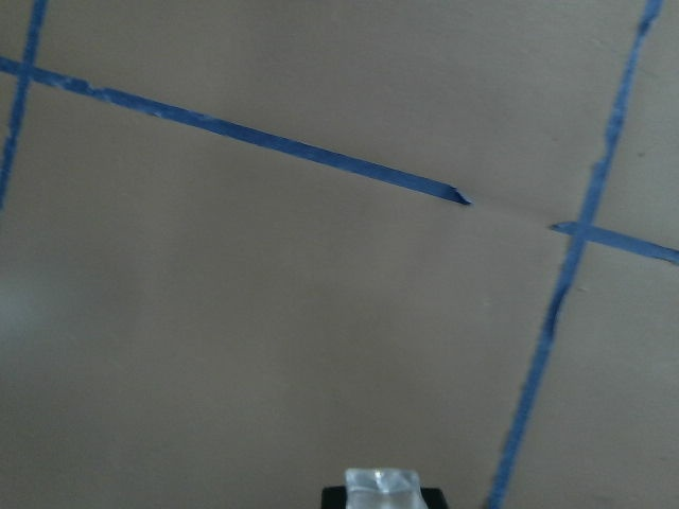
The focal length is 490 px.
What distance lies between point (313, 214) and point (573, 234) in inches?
6.81

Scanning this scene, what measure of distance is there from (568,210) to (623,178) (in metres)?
0.040

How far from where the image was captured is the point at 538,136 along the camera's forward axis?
1.052ft

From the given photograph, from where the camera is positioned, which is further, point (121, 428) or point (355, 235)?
point (121, 428)

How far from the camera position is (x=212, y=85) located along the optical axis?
33.4 centimetres

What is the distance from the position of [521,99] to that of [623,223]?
0.345 feet

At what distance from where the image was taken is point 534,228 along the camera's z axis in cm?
32.5

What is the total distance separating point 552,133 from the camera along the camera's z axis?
32.0 cm

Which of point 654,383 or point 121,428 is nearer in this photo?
point 654,383

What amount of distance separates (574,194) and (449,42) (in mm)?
129

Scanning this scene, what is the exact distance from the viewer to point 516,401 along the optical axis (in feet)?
1.094

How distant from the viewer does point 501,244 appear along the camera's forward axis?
0.327m

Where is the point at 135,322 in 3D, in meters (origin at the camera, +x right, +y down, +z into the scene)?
(-0.147, 0.050, 0.350)

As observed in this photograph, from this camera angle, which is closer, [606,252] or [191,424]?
[606,252]

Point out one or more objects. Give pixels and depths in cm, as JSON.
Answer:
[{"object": "ice cube", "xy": [383, 483], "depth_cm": 15.0}]

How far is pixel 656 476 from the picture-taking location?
32.9 centimetres

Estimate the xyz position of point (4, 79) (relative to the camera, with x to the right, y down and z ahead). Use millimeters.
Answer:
(-238, -123, 345)

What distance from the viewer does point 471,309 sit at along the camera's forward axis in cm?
33.1
